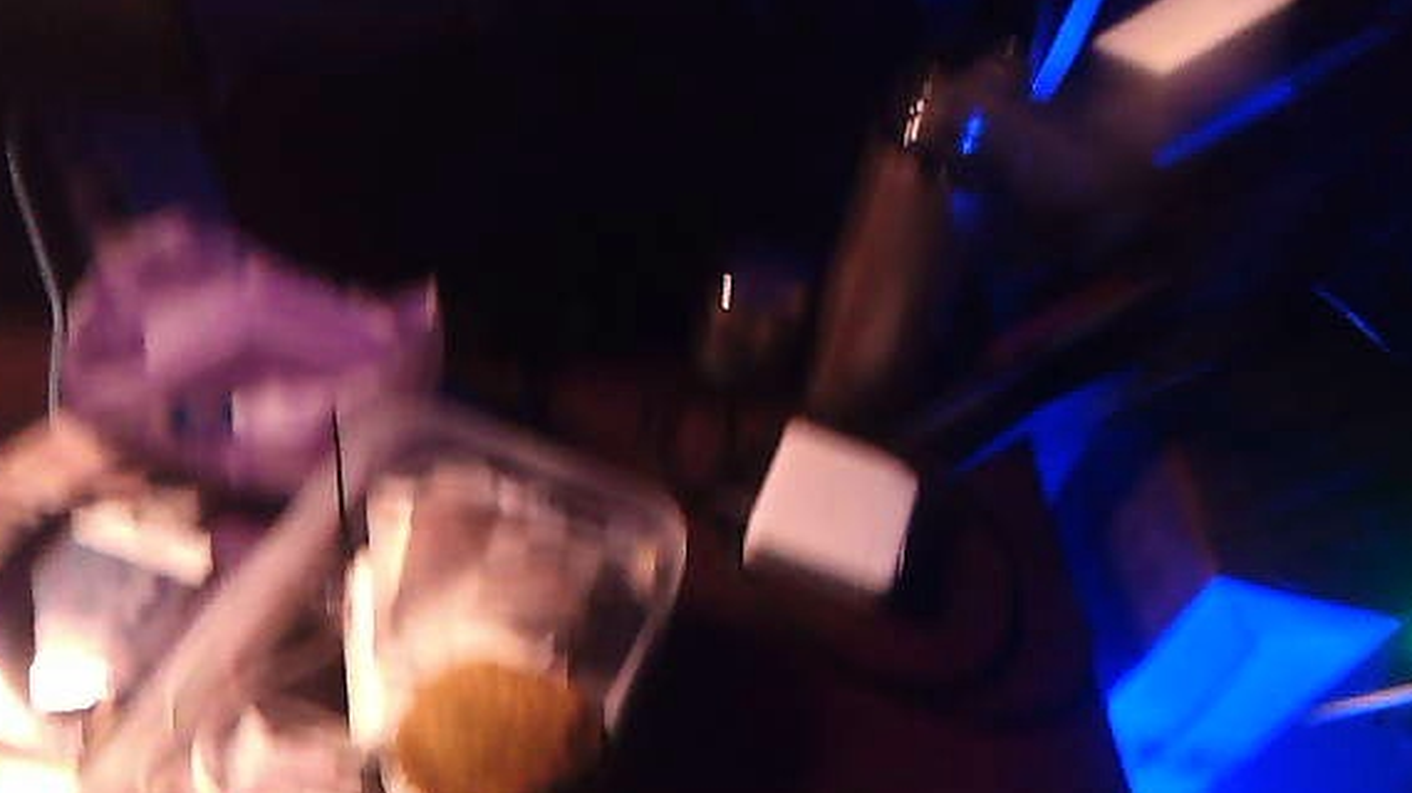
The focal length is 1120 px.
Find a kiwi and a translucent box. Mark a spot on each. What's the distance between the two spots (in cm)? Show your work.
Kiwi: pixel (489, 734), depth ≈ 36.6 cm
Translucent box: pixel (613, 526), depth ≈ 45.3 cm
Offset in the image plane ≈ 6.9 cm
Depth offset = 45.3 - 36.6 = 8.7 cm
Straight-line distance = √(offset in the image plane² + depth offset²) = √(6.9² + 8.7²) = 11.1 cm
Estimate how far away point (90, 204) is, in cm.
54.8
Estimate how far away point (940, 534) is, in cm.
62.2
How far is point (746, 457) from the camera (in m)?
0.626
